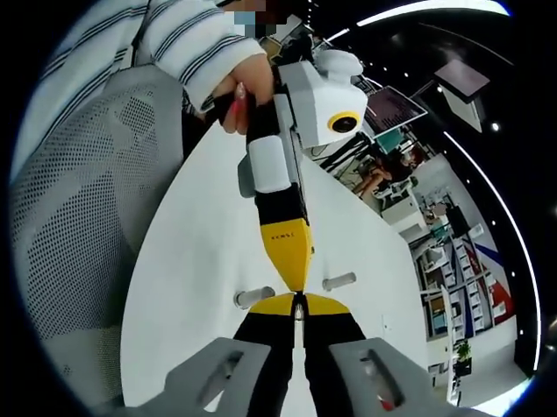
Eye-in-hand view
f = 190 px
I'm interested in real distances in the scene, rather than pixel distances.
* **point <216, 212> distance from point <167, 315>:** 16cm
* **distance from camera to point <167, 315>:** 16cm
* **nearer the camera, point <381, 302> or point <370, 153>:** point <381, 302>
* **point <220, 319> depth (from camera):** 19cm
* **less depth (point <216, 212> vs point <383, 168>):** point <216, 212>
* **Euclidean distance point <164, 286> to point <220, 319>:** 8cm
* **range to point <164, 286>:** 17cm
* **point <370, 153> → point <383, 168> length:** 36cm
